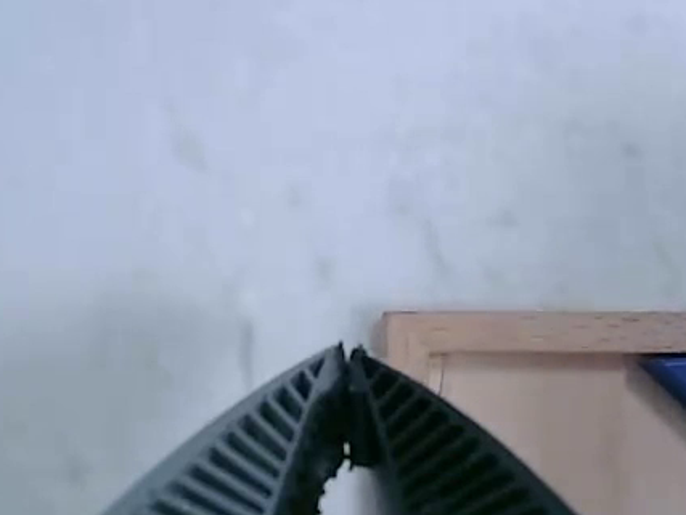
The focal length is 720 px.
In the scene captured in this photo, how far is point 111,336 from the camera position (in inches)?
6.48

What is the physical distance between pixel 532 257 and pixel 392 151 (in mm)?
44

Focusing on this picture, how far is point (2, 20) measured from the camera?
177 mm

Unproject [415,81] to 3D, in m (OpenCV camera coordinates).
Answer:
(0.018, -0.045, 0.184)

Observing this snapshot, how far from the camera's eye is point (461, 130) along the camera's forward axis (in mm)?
182

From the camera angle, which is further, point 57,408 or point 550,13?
point 550,13

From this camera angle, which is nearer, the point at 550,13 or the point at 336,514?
the point at 336,514

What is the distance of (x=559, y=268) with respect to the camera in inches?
6.98

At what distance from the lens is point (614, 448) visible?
16.8 cm

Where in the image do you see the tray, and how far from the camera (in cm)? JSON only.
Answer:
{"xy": [630, 332], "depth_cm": 16.9}

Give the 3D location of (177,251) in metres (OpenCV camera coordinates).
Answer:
(-0.038, -0.002, 0.169)

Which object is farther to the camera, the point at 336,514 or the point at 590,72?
the point at 590,72

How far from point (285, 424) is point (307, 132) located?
0.090 metres

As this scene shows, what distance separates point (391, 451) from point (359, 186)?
3.45 inches

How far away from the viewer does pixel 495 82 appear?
0.609ft

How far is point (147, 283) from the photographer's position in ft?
0.549

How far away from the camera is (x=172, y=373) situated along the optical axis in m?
0.164

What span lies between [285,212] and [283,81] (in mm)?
34
